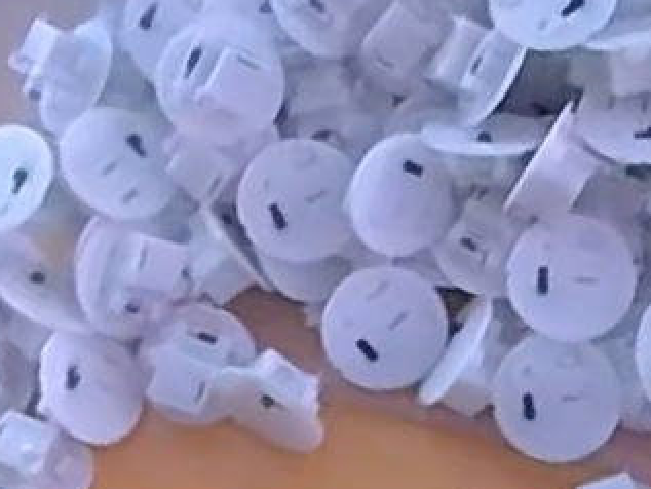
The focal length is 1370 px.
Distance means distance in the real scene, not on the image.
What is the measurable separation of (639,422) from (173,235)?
0.14 metres

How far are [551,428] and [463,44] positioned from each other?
0.340 feet

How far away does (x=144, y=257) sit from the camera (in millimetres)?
379

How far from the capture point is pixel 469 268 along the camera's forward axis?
0.37 meters

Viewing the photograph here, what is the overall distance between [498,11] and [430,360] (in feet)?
0.31

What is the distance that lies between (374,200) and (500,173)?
3.4 cm

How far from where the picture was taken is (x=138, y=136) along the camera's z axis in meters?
0.40

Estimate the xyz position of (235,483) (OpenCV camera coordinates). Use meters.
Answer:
(-0.024, 0.066, 0.391)

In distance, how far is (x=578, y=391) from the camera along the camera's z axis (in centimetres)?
35.2

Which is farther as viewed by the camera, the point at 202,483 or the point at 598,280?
the point at 202,483

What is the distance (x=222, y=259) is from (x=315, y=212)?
2.8cm

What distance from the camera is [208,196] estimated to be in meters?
0.39

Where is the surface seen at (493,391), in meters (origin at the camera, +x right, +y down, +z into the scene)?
(0.044, 0.039, 0.359)

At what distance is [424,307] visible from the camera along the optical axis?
0.38 meters

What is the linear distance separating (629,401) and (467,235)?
0.06m

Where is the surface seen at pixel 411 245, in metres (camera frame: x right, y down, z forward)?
(0.024, 0.000, 0.373)

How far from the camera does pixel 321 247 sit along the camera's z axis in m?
0.38

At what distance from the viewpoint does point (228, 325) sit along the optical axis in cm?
38.9

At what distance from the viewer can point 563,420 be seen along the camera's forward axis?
354 mm
